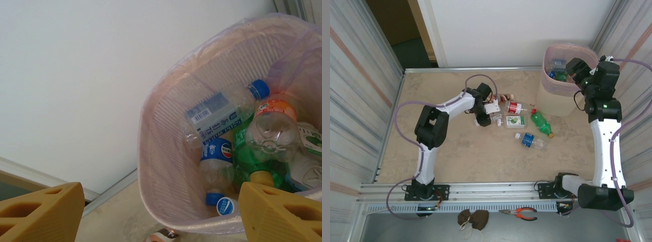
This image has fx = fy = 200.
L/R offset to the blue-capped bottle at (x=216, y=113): right by 9.3cm
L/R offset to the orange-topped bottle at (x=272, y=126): right by 14.8cm
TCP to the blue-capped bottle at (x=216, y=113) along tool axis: 23.7cm
